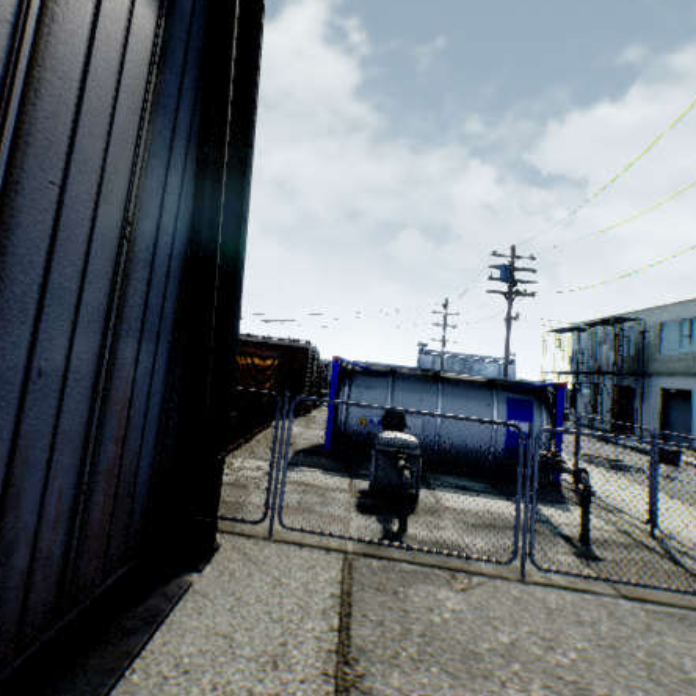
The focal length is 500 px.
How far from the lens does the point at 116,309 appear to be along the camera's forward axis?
11.1 feet

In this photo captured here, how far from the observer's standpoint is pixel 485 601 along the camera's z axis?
18.6ft

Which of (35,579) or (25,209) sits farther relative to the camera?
(35,579)

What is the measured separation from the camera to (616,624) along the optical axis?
18.5 feet

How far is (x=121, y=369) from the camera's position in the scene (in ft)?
11.8

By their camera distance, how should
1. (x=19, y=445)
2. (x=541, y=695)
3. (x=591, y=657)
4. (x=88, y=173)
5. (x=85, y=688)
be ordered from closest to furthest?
(x=19, y=445) < (x=88, y=173) < (x=85, y=688) < (x=541, y=695) < (x=591, y=657)

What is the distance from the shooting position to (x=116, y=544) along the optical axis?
398cm

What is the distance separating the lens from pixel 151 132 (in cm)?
351

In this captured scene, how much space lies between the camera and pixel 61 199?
2.58 meters

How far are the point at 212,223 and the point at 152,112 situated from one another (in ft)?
5.58

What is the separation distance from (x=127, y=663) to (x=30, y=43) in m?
3.87

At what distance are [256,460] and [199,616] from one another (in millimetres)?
9346

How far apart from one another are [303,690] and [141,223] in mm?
3490

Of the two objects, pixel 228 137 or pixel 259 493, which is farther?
pixel 259 493

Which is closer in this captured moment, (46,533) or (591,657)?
(46,533)

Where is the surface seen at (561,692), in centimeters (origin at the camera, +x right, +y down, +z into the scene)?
(157, 254, 425)

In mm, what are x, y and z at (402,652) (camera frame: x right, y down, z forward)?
(404, 2419, 4403)

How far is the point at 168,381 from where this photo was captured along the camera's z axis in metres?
4.60

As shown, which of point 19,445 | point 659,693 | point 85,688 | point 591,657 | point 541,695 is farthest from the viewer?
point 591,657

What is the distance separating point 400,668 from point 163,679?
1.76 meters

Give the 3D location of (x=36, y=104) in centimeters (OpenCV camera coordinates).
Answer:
(-155, -122, 225)

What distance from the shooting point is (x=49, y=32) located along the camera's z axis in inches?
88.6

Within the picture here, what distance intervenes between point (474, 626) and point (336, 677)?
67.2 inches
